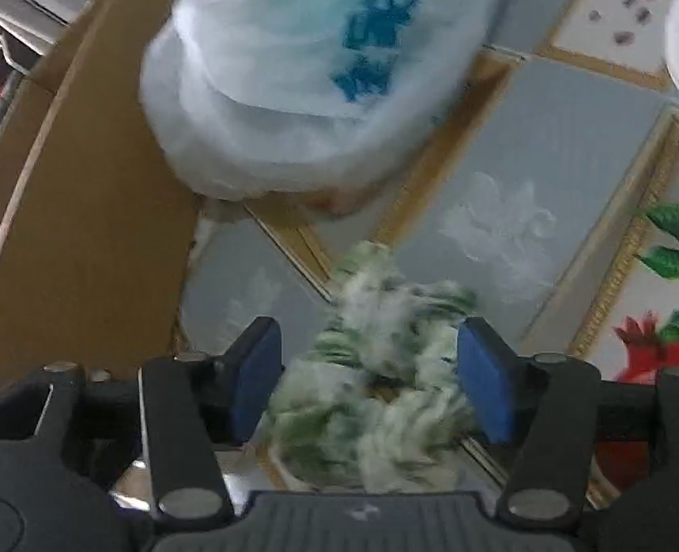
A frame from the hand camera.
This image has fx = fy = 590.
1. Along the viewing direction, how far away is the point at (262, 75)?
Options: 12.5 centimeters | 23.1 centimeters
23.1 centimeters
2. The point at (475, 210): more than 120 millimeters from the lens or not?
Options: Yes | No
Yes
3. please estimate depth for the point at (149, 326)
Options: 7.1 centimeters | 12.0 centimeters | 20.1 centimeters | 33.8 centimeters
33.8 centimeters
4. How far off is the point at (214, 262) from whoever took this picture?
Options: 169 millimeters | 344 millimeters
344 millimeters
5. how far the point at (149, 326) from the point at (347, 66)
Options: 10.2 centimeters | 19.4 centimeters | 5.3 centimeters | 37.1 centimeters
19.4 centimeters
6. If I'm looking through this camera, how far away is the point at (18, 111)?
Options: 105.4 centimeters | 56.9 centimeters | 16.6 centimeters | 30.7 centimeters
56.9 centimeters
